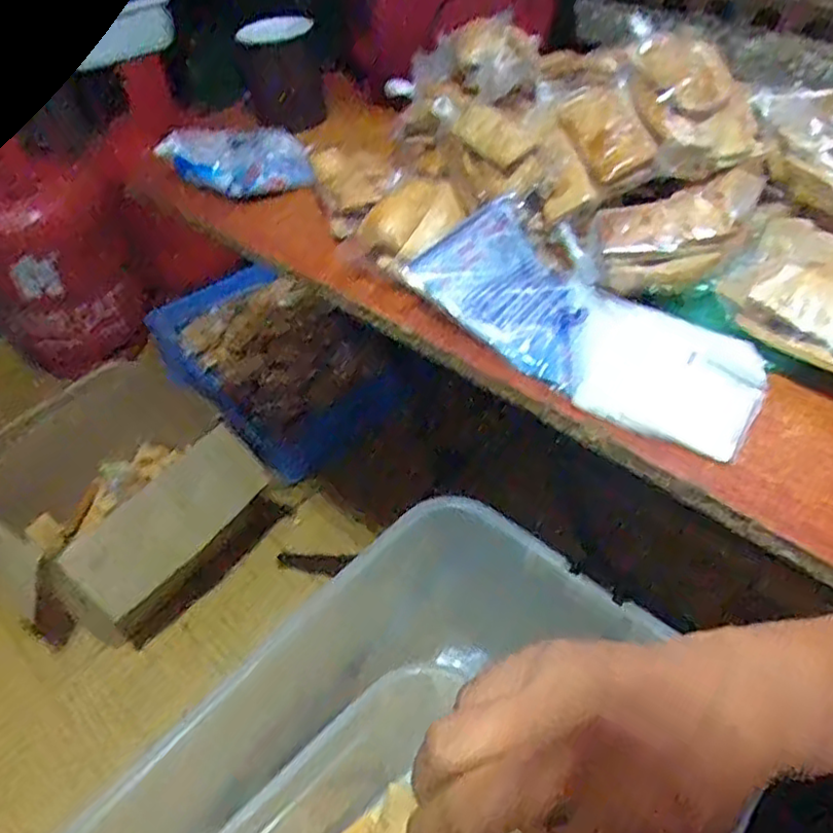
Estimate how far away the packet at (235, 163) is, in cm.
65.5
